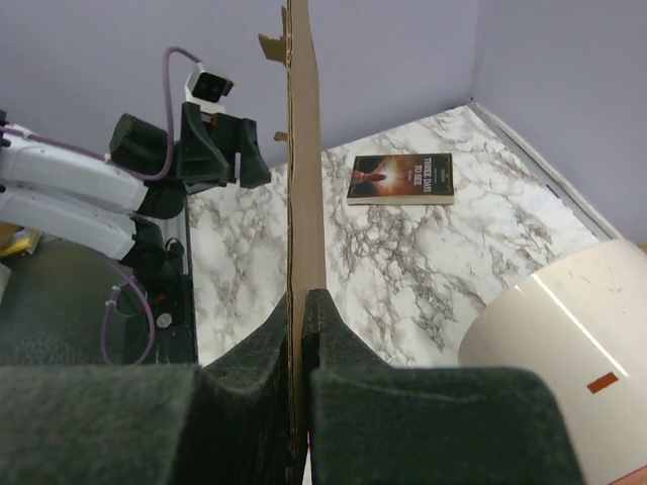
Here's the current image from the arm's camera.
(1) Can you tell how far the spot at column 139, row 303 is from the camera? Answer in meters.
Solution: 0.761 meters
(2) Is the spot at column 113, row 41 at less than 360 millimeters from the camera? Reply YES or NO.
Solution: NO
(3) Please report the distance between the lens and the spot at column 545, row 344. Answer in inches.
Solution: 13.6 inches
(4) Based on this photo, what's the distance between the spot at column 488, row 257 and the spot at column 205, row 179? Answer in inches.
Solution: 18.9 inches
